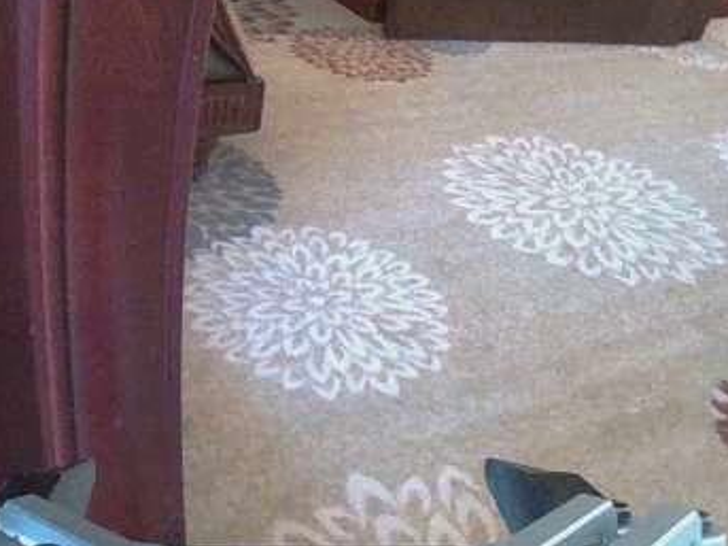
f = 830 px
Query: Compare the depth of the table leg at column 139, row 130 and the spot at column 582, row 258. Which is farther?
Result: the spot at column 582, row 258
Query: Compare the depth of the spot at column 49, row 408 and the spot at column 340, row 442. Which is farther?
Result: the spot at column 340, row 442
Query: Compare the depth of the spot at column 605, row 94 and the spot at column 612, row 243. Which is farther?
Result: the spot at column 605, row 94
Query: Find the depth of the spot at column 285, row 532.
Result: 0.721m
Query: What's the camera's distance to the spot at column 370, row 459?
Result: 0.822m
